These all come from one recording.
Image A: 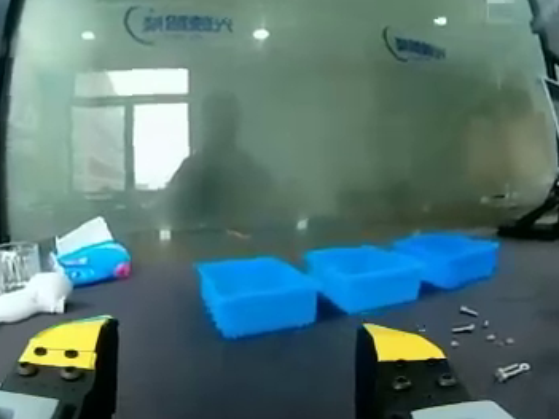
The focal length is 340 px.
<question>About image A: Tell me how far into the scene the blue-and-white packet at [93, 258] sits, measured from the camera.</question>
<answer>By my estimate, the blue-and-white packet at [93, 258] is 51.4 centimetres from the camera.</answer>
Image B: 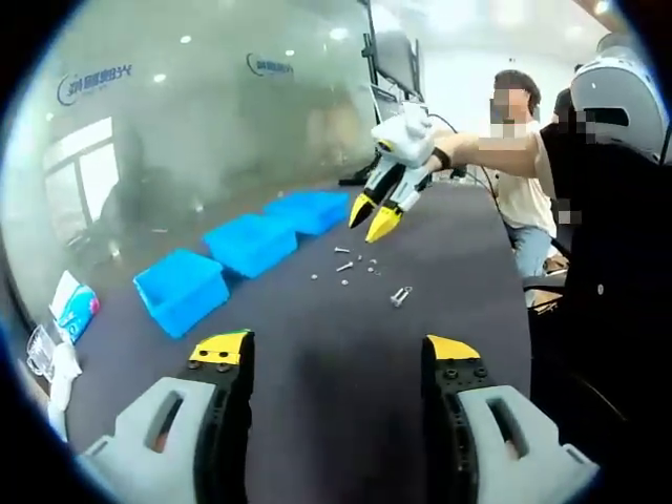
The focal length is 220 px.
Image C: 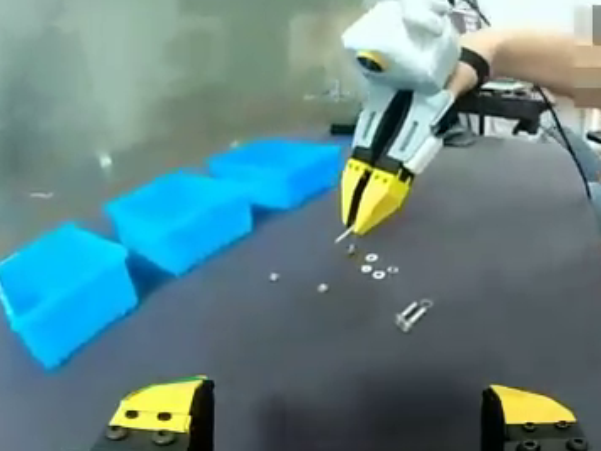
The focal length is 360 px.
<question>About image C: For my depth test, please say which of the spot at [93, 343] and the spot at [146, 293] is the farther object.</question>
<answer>Of the spot at [93, 343] and the spot at [146, 293], the one farther from the camera is the spot at [146, 293].</answer>
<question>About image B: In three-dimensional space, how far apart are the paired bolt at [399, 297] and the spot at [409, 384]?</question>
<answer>The straight-line distance between the paired bolt at [399, 297] and the spot at [409, 384] is 11.0 centimetres.</answer>
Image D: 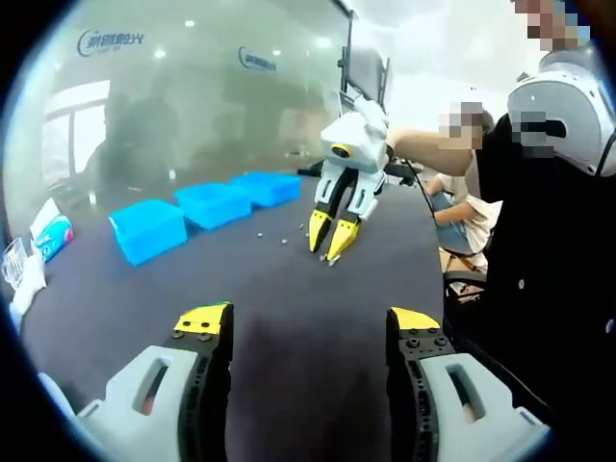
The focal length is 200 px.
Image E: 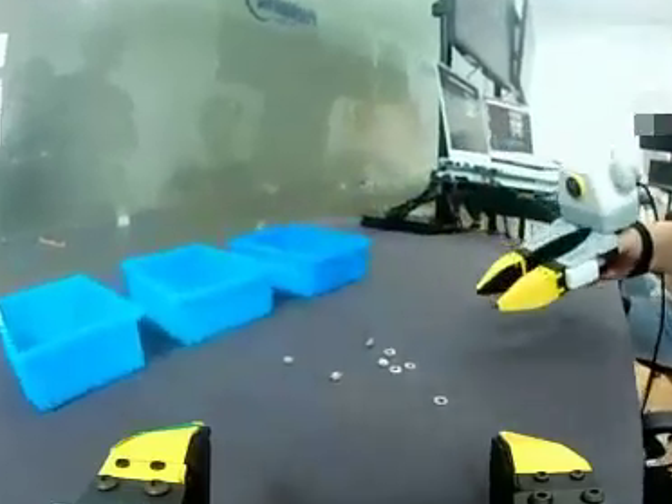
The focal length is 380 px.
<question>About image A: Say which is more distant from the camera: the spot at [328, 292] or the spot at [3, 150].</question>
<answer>Comparing the spot at [328, 292] with the spot at [3, 150], the object at greater depth is the spot at [3, 150].</answer>
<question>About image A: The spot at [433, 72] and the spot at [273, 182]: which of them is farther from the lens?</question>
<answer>Given the spot at [433, 72] and the spot at [273, 182], the farther one from the lens is the spot at [433, 72].</answer>
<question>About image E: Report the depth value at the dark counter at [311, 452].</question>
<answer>The dark counter at [311, 452] is at a depth of 20.0 centimetres.</answer>
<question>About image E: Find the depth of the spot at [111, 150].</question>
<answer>The distance from the camera to the spot at [111, 150] is 53.2 centimetres.</answer>
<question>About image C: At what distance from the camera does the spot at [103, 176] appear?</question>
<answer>From where the picture was taken, the spot at [103, 176] is about 55.9 centimetres away.</answer>
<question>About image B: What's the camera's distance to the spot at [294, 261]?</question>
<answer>Seen from the camera, the spot at [294, 261] lies at a depth of 35.3 centimetres.</answer>
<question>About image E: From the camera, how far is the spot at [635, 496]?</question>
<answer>Looking through the camera, the spot at [635, 496] is about 13.0 centimetres away.</answer>
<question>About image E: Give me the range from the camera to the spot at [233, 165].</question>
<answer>The spot at [233, 165] has a depth from the camera of 73.8 centimetres.</answer>
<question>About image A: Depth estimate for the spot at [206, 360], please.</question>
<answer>The spot at [206, 360] is at a depth of 29.4 centimetres.</answer>
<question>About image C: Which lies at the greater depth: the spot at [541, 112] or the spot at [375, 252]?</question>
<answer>For the spot at [541, 112] versus the spot at [375, 252], the deeper object is the spot at [541, 112].</answer>
